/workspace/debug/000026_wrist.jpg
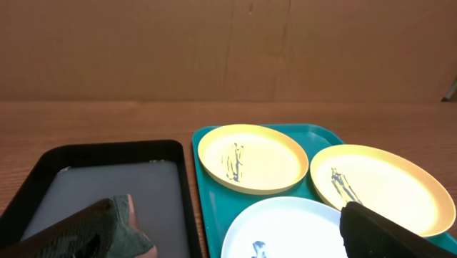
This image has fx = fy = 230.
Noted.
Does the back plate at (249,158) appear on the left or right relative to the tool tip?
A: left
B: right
B
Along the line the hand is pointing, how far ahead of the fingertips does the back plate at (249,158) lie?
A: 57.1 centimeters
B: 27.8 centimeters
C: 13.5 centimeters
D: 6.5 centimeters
B
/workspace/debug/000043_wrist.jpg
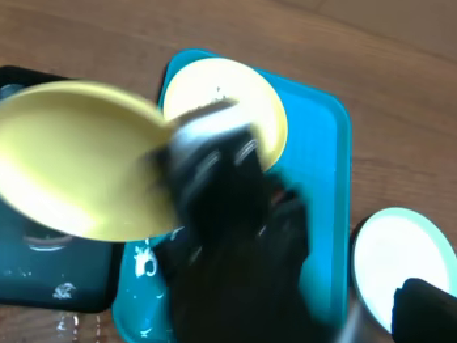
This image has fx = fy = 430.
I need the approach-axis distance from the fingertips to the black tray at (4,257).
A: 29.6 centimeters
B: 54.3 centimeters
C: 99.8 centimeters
A
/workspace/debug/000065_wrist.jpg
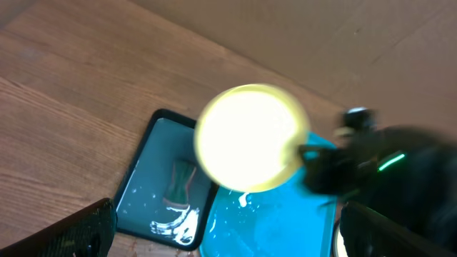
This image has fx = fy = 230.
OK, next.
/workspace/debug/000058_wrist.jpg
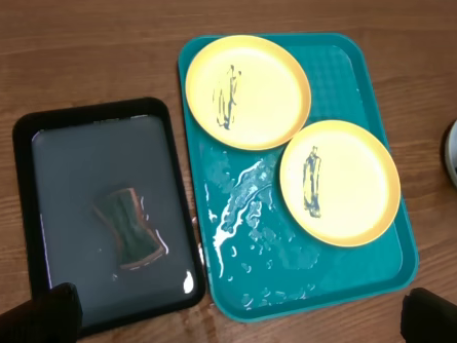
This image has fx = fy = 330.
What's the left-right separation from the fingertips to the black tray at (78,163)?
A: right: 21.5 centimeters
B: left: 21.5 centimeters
B
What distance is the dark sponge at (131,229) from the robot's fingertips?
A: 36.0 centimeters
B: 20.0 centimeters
A
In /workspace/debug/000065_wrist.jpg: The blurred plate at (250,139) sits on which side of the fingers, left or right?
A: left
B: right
B
